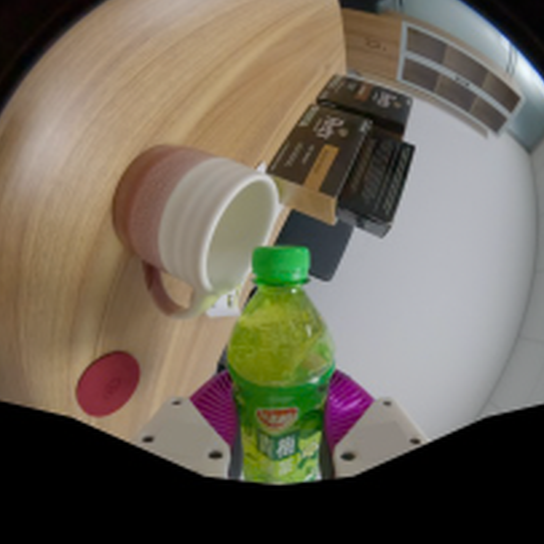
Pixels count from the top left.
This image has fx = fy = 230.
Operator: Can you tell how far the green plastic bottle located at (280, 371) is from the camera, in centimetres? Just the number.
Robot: 9.2
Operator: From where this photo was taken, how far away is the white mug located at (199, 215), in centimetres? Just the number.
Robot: 9.7
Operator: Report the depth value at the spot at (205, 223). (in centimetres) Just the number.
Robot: 9.6
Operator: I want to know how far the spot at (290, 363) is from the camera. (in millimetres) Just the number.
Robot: 93
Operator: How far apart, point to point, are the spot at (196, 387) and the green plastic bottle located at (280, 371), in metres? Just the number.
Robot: 0.365
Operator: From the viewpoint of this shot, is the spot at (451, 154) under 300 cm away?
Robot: Yes
